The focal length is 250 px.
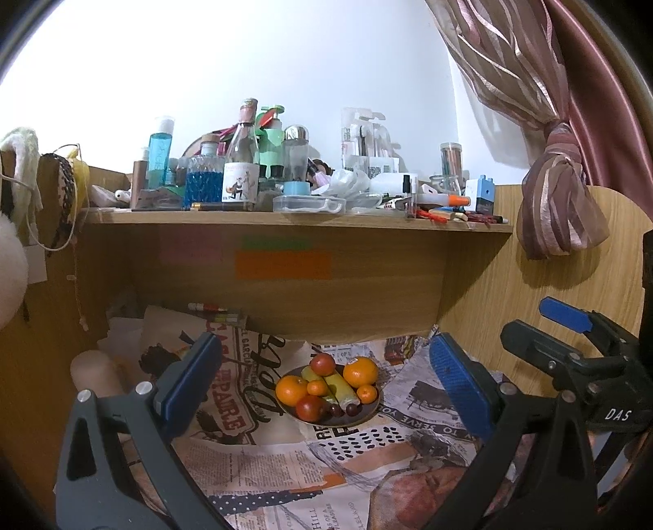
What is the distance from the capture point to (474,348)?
1.600 ft

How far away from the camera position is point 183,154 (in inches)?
16.94

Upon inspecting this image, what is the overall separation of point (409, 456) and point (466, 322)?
0.360 metres

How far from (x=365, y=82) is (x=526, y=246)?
0.511 meters

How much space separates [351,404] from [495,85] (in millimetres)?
609

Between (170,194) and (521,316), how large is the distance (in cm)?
63.3

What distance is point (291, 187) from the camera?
1.007 feet

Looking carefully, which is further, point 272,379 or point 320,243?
point 320,243

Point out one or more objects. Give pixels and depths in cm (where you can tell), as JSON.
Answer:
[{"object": "pale cylinder", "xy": [92, 373]}, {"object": "wooden shelf", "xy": [294, 217], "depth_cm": 30.0}, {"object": "curtain", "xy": [559, 203]}]

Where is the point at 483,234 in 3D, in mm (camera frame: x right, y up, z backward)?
(349, 63, -475)

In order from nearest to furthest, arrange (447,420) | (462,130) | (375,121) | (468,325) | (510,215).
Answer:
(447,420), (510,215), (375,121), (468,325), (462,130)

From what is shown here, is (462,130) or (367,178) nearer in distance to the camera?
(367,178)

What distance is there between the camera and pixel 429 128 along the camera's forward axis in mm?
557

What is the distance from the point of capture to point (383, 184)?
1.255ft

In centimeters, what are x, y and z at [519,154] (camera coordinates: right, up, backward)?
(41.8, 23.5, -38.5)

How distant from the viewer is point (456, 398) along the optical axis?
0.253ft

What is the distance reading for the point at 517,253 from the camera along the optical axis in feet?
1.250

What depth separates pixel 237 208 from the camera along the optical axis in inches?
11.52
